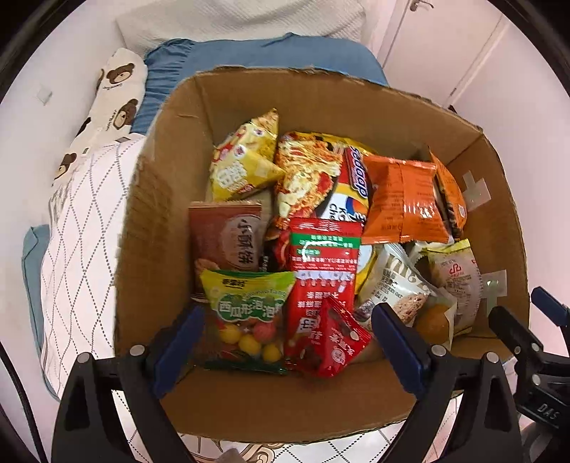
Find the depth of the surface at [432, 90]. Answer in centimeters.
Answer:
127.7
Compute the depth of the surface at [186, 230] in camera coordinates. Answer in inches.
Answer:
6.8
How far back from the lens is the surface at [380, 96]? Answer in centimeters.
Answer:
16.1
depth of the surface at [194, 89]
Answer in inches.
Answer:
5.8
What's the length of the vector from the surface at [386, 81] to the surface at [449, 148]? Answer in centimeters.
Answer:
92.4
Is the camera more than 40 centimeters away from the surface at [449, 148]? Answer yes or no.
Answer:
no
